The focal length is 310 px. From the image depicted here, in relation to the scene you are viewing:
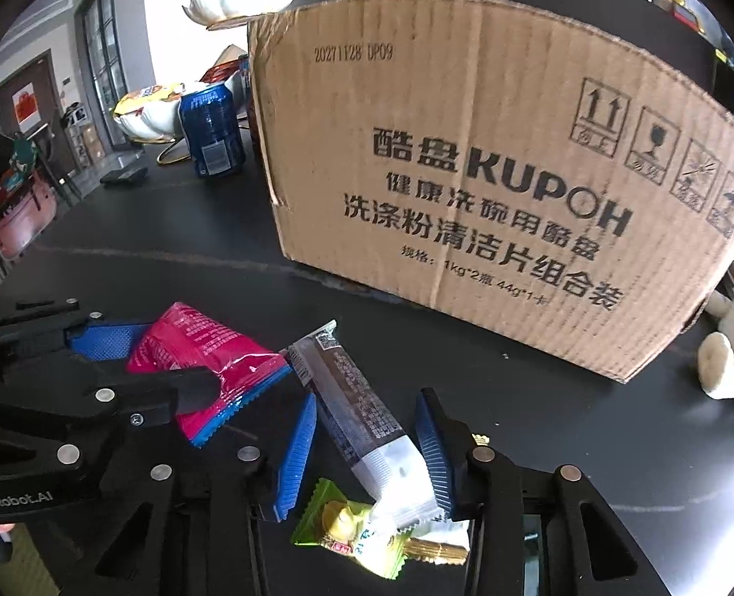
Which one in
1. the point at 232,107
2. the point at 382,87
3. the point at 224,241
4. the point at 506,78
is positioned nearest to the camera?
the point at 506,78

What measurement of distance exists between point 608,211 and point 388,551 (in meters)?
0.147

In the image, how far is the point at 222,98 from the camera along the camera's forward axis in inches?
9.66

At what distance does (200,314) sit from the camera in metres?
0.125

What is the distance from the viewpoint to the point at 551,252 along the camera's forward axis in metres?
0.105

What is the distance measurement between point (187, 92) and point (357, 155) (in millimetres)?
288

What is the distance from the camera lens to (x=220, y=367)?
0.358 feet

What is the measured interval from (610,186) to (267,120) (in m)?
0.145

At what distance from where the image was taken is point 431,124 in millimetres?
94

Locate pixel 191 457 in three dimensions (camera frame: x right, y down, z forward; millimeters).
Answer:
(-86, 77, 116)

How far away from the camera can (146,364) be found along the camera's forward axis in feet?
0.344

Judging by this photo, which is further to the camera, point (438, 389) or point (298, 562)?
point (438, 389)

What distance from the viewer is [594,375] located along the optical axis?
138 millimetres

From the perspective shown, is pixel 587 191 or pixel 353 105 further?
pixel 353 105

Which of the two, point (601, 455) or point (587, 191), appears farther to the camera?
point (601, 455)

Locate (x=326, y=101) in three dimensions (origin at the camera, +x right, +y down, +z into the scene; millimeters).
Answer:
(-16, -80, 104)

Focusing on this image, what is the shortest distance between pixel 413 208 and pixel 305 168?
0.055m

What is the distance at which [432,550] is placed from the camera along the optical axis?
0.083m

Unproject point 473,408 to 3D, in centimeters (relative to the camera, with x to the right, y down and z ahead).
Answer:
(5.1, 5.2, 13.2)

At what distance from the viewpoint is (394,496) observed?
9.0cm

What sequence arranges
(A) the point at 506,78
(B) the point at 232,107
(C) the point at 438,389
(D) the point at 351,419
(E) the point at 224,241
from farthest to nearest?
(B) the point at 232,107 → (E) the point at 224,241 → (C) the point at 438,389 → (D) the point at 351,419 → (A) the point at 506,78

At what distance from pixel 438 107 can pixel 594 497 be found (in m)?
0.127

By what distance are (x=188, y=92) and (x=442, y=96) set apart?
31.7 cm
